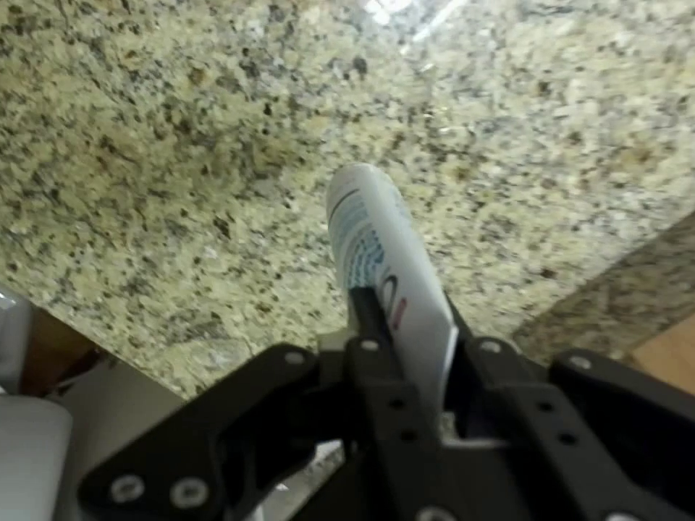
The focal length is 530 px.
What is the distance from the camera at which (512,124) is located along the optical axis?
1.258ft

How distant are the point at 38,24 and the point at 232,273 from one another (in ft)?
0.684

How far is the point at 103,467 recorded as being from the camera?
3.32 inches

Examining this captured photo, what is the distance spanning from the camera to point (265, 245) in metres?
0.404

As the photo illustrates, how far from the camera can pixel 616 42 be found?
0.365 m

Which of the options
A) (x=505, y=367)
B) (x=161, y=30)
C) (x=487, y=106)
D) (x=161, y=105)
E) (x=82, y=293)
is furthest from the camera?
(x=82, y=293)

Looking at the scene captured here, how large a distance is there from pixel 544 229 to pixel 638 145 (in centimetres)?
8.6

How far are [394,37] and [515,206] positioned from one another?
16.1 cm

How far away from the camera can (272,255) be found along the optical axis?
0.410 meters

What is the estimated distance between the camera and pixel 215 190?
0.375m

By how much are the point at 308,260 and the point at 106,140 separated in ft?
0.556

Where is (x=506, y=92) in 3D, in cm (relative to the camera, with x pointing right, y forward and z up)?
(10.7, 37.1, 11.4)

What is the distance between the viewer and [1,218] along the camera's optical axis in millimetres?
364

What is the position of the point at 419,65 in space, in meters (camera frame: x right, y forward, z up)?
(0.046, 0.351, 0.127)

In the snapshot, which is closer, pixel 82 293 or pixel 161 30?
pixel 161 30

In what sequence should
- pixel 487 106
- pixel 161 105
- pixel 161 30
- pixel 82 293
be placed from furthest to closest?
pixel 82 293 → pixel 487 106 → pixel 161 105 → pixel 161 30

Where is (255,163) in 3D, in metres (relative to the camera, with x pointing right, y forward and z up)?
(-0.065, 0.369, 0.068)

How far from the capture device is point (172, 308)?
1.391ft

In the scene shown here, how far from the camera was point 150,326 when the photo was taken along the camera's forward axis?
0.431 m

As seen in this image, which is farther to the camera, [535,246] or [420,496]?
[535,246]

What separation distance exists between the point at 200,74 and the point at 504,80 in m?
0.201

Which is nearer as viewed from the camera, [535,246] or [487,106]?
[487,106]

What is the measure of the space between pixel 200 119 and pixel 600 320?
343 millimetres
